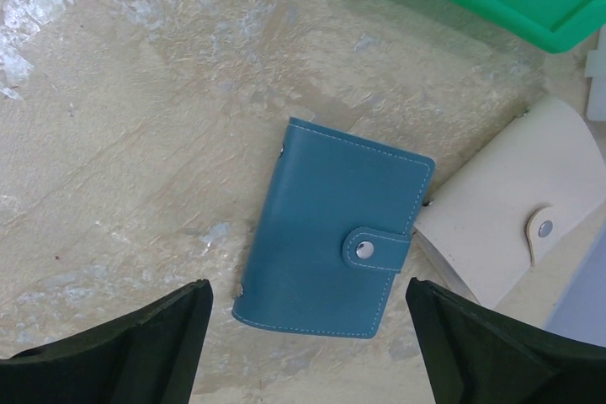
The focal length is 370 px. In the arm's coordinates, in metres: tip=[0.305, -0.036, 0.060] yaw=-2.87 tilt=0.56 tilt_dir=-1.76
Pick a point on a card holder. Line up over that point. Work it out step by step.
Card holder: at (349, 181)
Spot straight below the gripper: (289, 262)
Offset right in the picture ≈ 0.030 m
Offset up in the picture ≈ 0.039 m
Picture right, in the arm's axes = (cos(yaw), sin(yaw)) = (cos(-2.87), sin(-2.87)) = (-0.963, -0.268)
Picture up, in the arm's axes = (-sin(yaw), cos(yaw)) = (0.268, -0.963)
Move = offset right × picture right + offset up × picture up = 0.030 × (-0.963, -0.268) + 0.039 × (0.268, -0.963) = (-0.018, -0.046) m
Goal = tip + move = (0.305, -0.036) + (-0.018, -0.046) = (0.287, -0.082) m
Distance to move = √((-0.018)² + (-0.046)²) = 0.049 m
Lined up already (within 0.02 m)? 0.049 ≥ 0.02, so no
